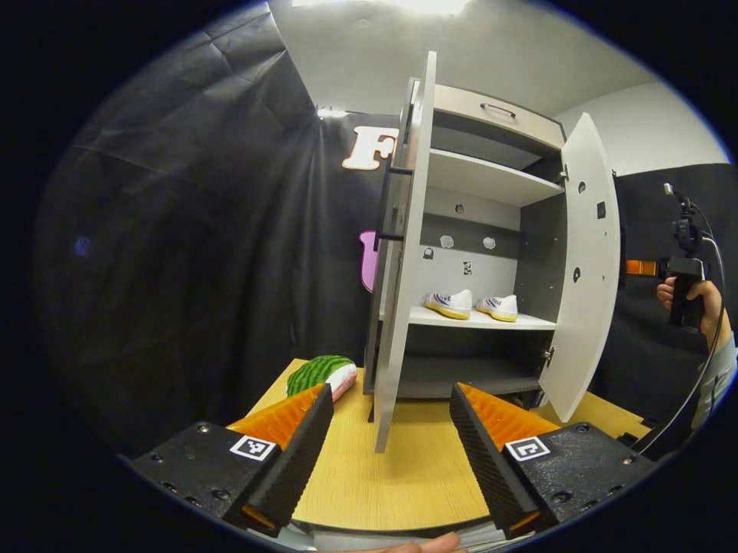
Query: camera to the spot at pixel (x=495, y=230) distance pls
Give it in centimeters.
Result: 77 centimeters.
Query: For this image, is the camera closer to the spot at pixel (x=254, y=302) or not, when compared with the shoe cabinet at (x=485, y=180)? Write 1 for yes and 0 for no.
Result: 0
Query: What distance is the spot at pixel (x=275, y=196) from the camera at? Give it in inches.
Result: 33 inches.
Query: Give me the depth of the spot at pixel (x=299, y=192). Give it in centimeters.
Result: 96 centimeters.
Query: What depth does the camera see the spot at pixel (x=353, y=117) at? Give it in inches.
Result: 40 inches.
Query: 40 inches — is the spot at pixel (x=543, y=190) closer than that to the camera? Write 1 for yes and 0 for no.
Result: 1
